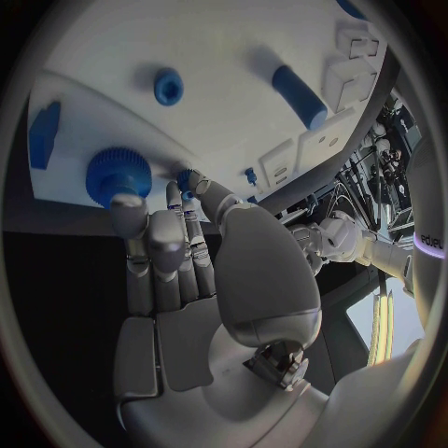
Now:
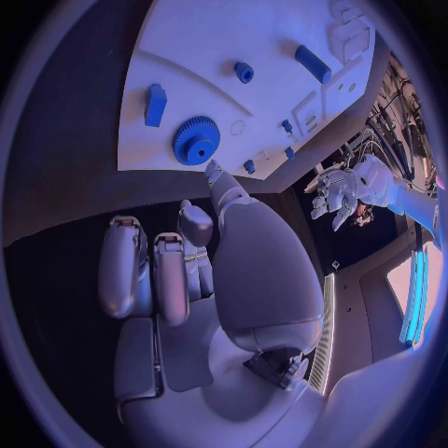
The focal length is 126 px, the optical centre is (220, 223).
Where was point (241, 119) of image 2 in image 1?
[183, 160]
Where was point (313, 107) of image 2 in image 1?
[285, 158]
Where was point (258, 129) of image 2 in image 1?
[210, 174]
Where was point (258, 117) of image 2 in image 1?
[206, 160]
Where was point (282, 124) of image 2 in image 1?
[245, 172]
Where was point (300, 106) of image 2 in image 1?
[269, 155]
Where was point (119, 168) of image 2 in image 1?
[36, 195]
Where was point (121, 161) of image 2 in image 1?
[36, 188]
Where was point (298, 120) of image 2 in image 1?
[265, 171]
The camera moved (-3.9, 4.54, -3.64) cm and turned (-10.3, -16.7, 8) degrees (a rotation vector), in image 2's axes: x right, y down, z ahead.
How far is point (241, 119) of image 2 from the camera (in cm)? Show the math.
Match in image 1: (183, 160)
Lens distortion: too large to triangulate
Depth by eye ~ 14.5 cm
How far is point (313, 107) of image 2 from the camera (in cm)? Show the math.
Match in image 1: (285, 158)
Lens distortion: too large to triangulate
Depth by eye ~ 14.7 cm
